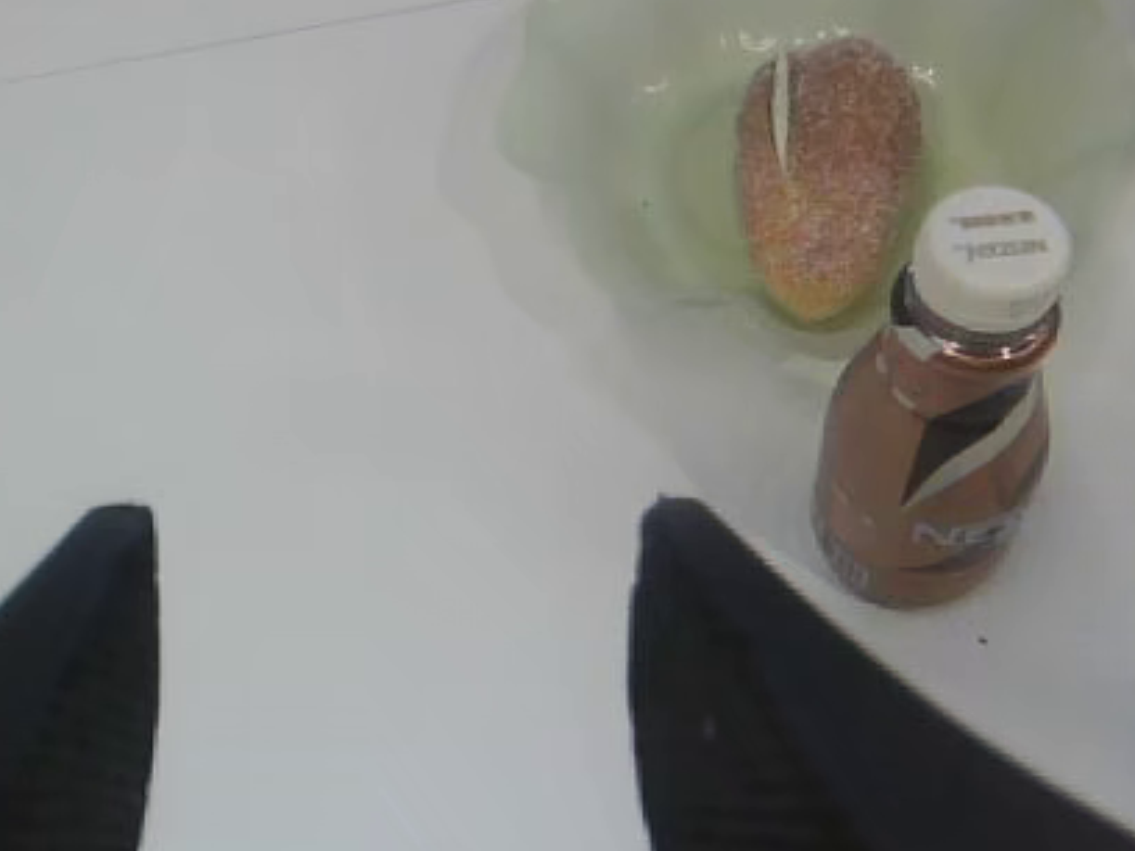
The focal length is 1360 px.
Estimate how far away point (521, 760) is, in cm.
42.0
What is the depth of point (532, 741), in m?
0.423
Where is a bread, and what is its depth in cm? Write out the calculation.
Position in the image: (824, 137)
Opposite edges: (828, 43), (828, 318)
Span in pixels = 318 - 43 = 275 px
Actual span ≈ 10.0 cm
Distance from the camera = focal length * actual span / span in pixels = 1360 * 10.0 / 275 = 49.5 cm
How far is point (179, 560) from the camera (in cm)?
48.1
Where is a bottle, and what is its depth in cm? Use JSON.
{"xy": [936, 435], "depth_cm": 34.8}
